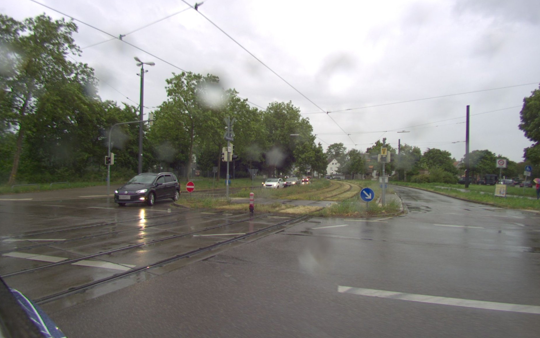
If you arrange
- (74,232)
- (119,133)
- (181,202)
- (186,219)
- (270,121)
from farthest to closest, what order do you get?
(270,121), (119,133), (186,219), (181,202), (74,232)

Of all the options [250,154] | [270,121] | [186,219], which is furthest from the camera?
[270,121]

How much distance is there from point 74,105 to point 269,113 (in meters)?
38.8

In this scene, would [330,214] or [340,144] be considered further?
[340,144]

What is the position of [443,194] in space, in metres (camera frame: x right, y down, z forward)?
(17.85, 2.51, 29.94)

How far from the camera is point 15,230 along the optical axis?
7.75m

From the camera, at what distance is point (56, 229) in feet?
27.0

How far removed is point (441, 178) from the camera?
5845 cm

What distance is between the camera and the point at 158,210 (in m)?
13.2

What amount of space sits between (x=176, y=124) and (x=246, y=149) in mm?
22006

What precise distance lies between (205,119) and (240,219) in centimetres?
2088

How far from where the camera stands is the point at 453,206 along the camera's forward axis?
17.8 m

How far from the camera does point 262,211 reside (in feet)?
42.0

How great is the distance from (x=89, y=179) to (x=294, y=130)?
3465cm

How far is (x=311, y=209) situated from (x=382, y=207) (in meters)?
3.40

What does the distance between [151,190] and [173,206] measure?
4.65ft

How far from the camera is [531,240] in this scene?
29.2 m

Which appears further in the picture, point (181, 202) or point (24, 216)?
point (181, 202)

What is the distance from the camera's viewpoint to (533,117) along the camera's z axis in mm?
30231

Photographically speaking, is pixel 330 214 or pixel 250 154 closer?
pixel 330 214

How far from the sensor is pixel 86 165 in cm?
3152

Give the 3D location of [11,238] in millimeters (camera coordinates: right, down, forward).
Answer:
(-6264, 1632, 6945)

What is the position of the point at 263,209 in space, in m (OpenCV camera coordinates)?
(-0.29, 1.83, 13.43)
